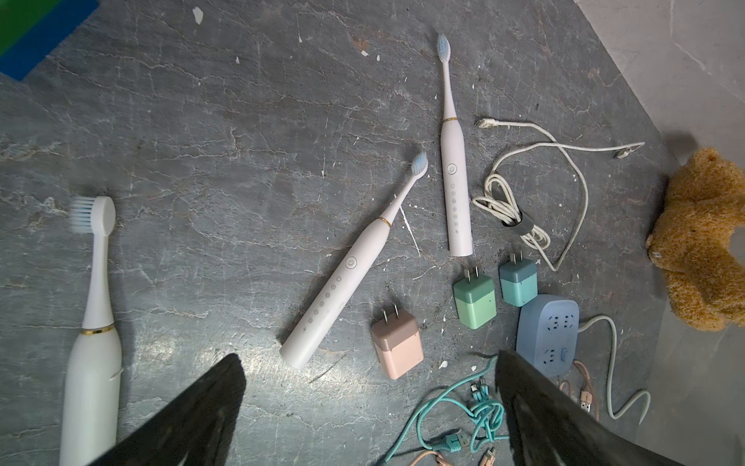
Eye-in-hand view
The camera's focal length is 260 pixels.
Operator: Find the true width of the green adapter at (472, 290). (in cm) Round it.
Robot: 4
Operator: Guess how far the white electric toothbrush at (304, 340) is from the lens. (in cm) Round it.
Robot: 21
